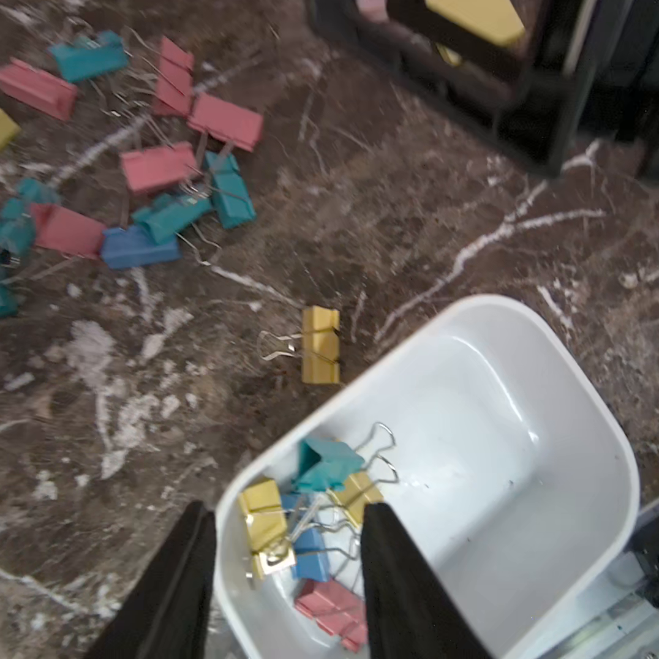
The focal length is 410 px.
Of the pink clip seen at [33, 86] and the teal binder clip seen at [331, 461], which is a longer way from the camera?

The pink clip.

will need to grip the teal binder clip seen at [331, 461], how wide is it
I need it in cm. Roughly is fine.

Approximately 3 cm.

